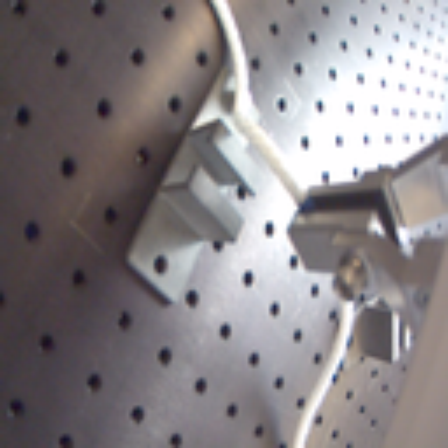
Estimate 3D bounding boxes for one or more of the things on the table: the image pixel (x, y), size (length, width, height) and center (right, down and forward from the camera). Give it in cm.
gray metal bracket: [190, 208]; [5.3, 2.9, 2.9]; [-1.3, -0.2, 15.5] cm

